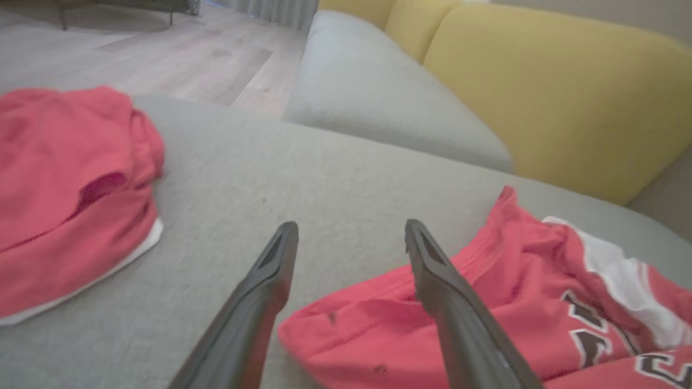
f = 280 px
Okay, pixel (119,248) versus pixel (572,200): which one's closer to the camera? Answer in a sentence.
=> Of pixel (119,248) and pixel (572,200), the lower depth value goes to pixel (119,248).
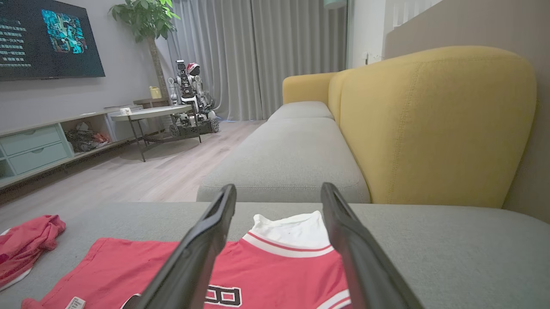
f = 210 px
Okay, pixel (245,201) versus pixel (210,164): which one's closer to the camera? Answer in a sentence.
=> Of pixel (245,201) and pixel (210,164), the lower depth value goes to pixel (245,201).
